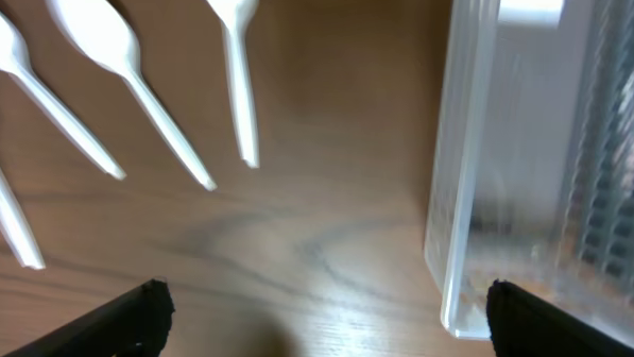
Which way does the white plastic handle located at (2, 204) travel if it's shoved outward, away from the photo's middle, left or right?
Answer:
left
After spinning the image half a turn, is the white plastic handle on the left-hand side?
Answer:
no
